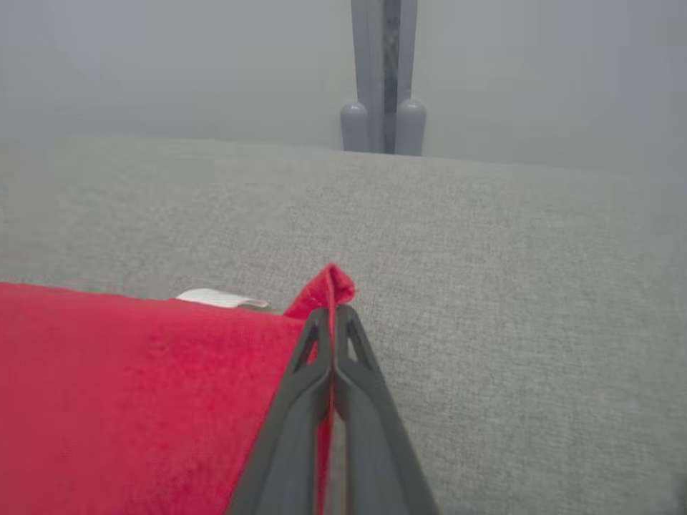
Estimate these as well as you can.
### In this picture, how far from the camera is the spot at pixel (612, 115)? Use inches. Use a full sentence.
The spot at pixel (612, 115) sits 17.5 inches from the camera.

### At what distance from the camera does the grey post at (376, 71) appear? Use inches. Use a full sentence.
Along the camera's viewing axis, the grey post at (376, 71) is 18.2 inches out.

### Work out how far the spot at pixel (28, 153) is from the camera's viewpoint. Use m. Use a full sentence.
From the viewpoint of this photo, the spot at pixel (28, 153) is 0.277 meters away.

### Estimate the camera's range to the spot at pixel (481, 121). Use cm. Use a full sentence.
From where the picture was taken, the spot at pixel (481, 121) is about 48.8 centimeters away.

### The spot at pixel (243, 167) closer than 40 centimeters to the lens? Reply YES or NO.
YES

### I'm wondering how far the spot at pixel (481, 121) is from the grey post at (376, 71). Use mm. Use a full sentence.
The distance of the grey post at (376, 71) from the spot at pixel (481, 121) is about 154 millimeters.

